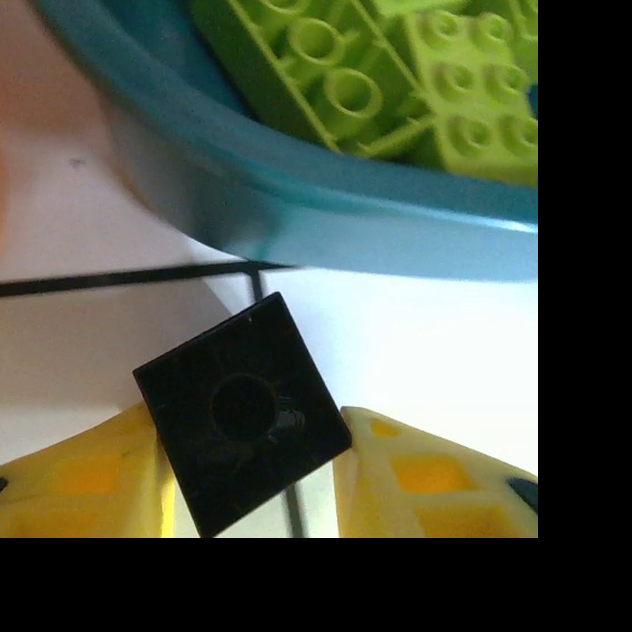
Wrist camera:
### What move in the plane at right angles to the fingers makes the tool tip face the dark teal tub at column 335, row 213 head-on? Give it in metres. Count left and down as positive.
-0.01, -0.05

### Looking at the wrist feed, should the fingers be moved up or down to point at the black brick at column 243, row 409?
up

